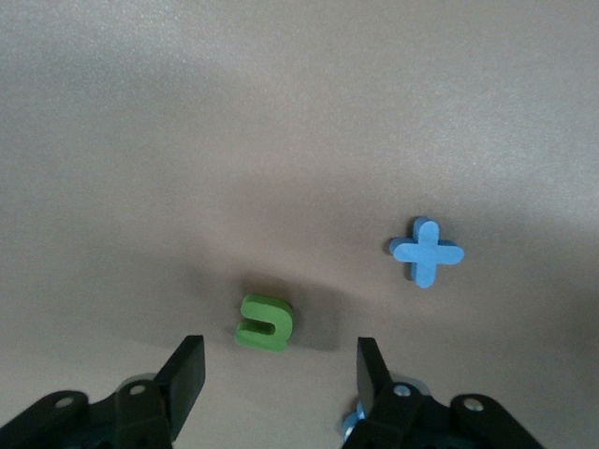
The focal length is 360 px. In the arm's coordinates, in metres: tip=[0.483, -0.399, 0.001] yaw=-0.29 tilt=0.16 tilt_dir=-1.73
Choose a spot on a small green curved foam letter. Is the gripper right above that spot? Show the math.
Small green curved foam letter: pixel (264, 323)
Going straight down, the gripper lands at: (280, 353)
Offset right in the picture ≈ -0.006 m
Offset up in the picture ≈ 0.018 m
Picture right, in the arm's axes = (cos(yaw), sin(yaw)) = (cos(-0.29), sin(-0.29)) = (0.958, -0.286)
Picture up, in the arm's axes = (-sin(yaw), cos(yaw)) = (0.286, 0.958)
Move = offset right * picture right + offset up * picture up = -0.006 * (0.958, -0.286) + 0.018 * (0.286, 0.958) = (-0.001, 0.019) m
New position = tip + move = (0.483, -0.399) + (-0.001, 0.019) = (0.482, -0.380) m
Distance to move = sqrt((-0.001)^2 + 0.019^2) = 0.019 m
Lined up (within 0.02 m)? 0.019 < 0.02, so yes
